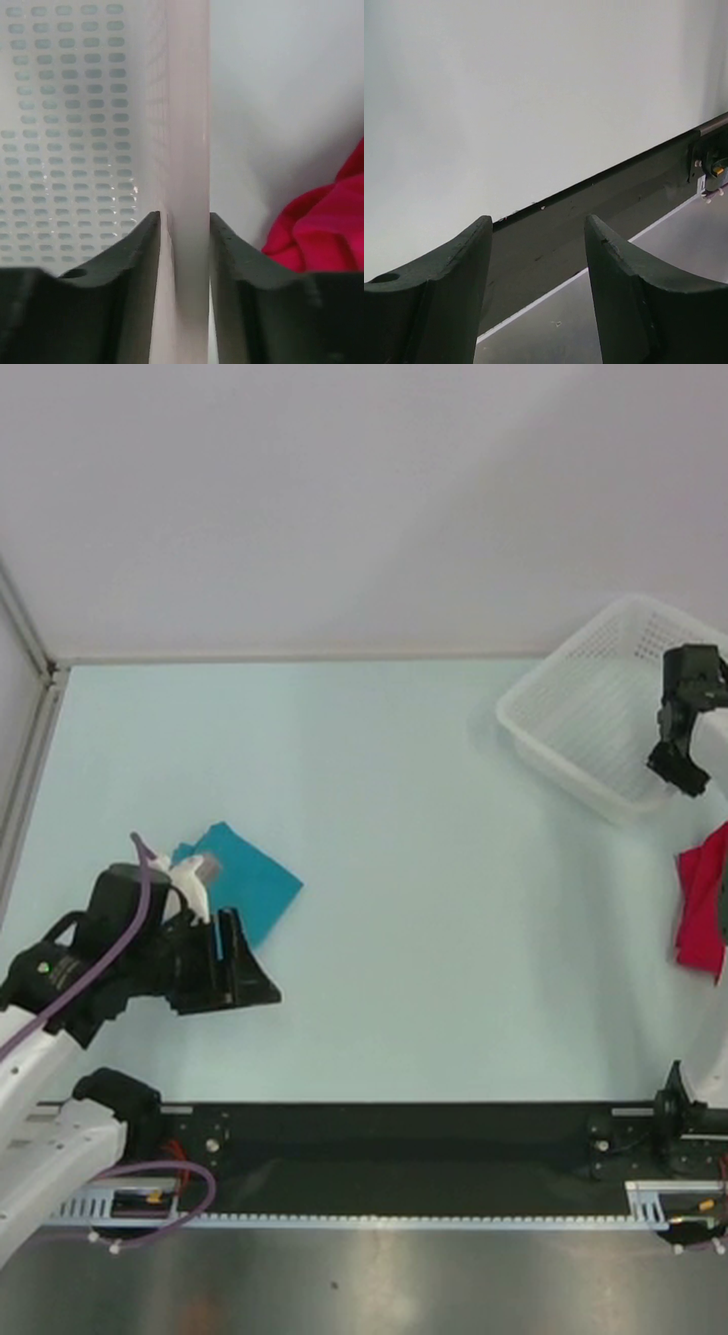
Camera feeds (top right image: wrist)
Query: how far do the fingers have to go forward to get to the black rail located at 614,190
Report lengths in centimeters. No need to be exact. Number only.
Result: 16
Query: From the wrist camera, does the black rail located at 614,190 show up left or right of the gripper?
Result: right
